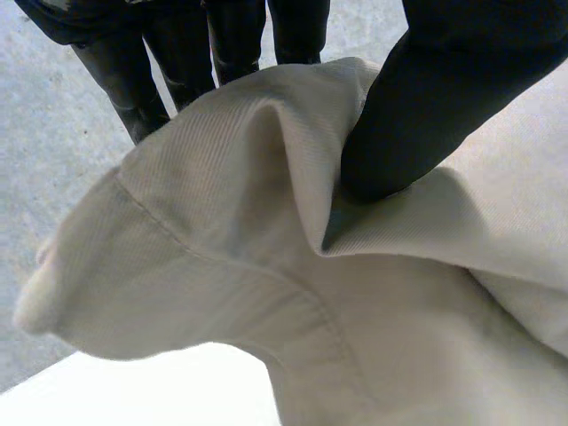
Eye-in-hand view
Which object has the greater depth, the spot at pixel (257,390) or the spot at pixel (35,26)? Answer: spot at pixel (35,26)
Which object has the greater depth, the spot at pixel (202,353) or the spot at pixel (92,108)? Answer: spot at pixel (92,108)
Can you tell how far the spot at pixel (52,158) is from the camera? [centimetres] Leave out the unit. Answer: 53.4
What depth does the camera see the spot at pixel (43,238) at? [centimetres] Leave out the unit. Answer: 53.8
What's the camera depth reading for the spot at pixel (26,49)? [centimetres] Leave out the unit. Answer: 50.6
